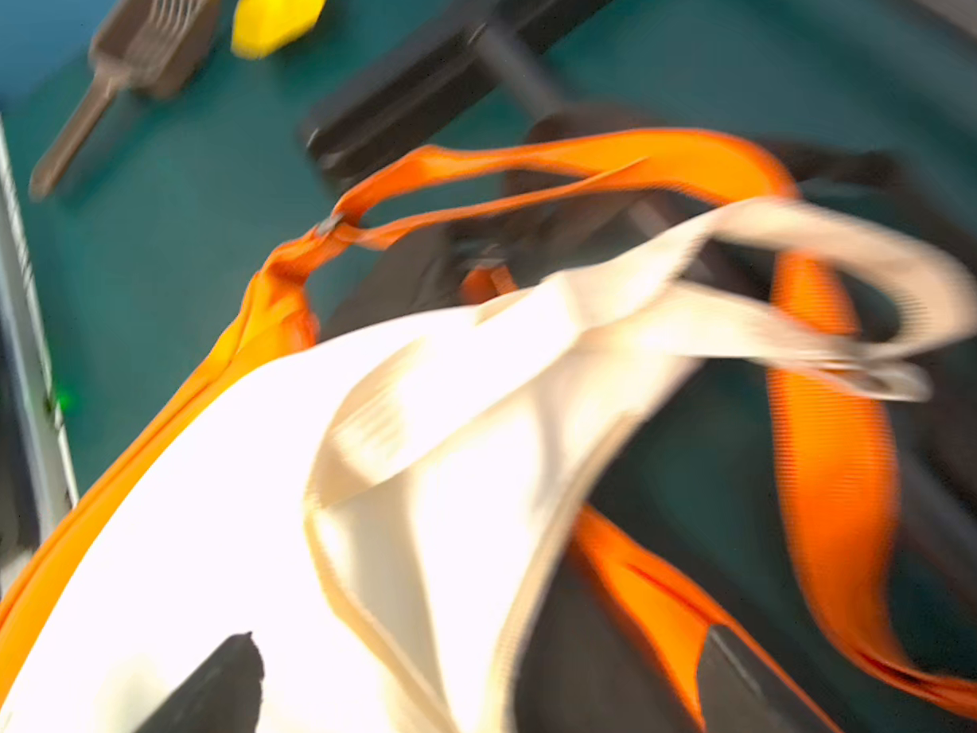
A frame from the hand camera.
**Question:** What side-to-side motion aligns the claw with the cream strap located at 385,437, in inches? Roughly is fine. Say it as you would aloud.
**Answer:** left one inch

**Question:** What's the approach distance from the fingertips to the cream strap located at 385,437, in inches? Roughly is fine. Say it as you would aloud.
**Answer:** three inches

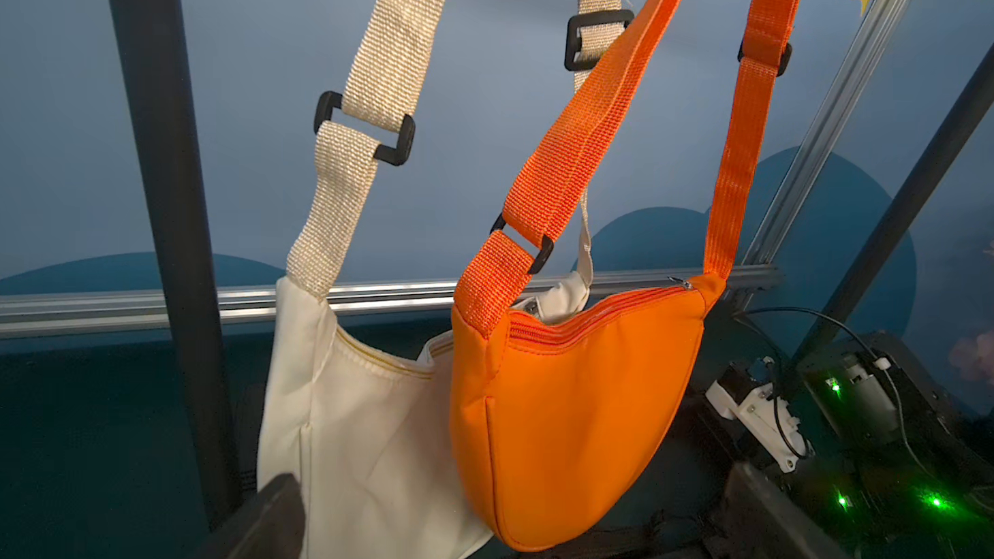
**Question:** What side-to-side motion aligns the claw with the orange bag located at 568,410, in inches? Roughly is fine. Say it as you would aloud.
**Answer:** right one inch

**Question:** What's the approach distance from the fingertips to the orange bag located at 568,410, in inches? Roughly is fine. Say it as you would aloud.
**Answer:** four inches

